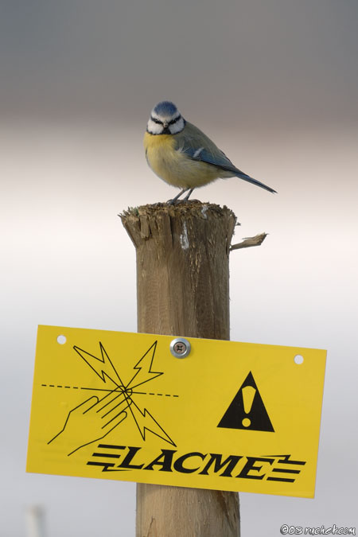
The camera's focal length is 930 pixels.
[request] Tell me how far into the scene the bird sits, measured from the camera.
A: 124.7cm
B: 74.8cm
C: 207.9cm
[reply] B
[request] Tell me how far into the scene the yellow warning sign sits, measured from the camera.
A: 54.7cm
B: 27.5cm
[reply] A
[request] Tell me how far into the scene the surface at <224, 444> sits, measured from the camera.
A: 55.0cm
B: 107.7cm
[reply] A
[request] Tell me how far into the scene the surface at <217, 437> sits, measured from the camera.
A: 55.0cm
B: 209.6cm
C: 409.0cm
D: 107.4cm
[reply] A
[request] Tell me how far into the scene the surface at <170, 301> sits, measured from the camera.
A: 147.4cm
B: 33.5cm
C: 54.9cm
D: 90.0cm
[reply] C
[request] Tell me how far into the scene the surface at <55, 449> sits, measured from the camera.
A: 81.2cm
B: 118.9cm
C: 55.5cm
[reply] C
